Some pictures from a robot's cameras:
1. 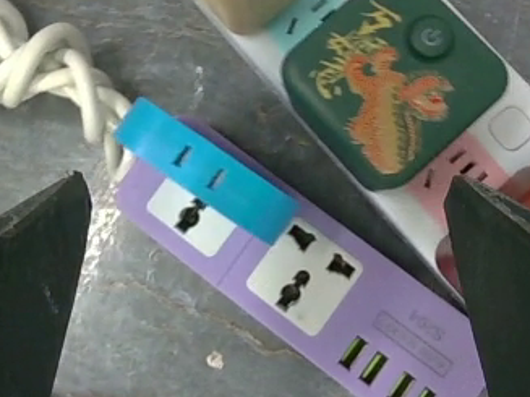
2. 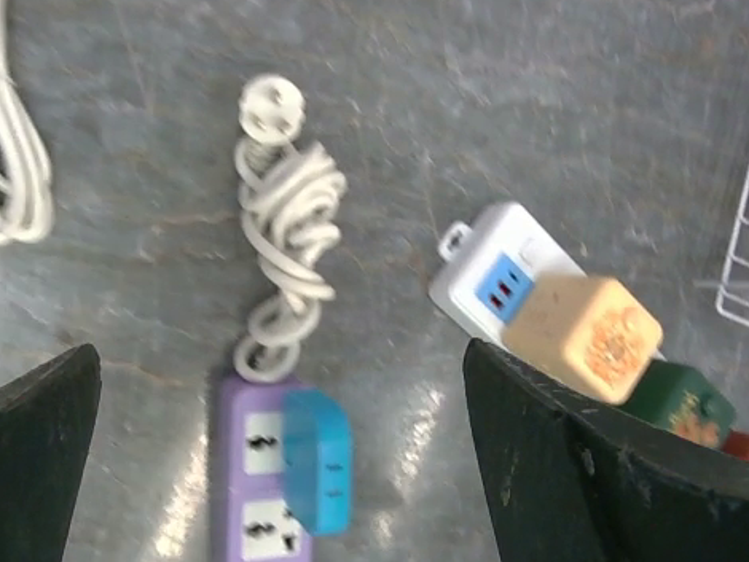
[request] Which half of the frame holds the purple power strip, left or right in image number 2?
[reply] left
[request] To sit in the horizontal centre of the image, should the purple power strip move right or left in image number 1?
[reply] left
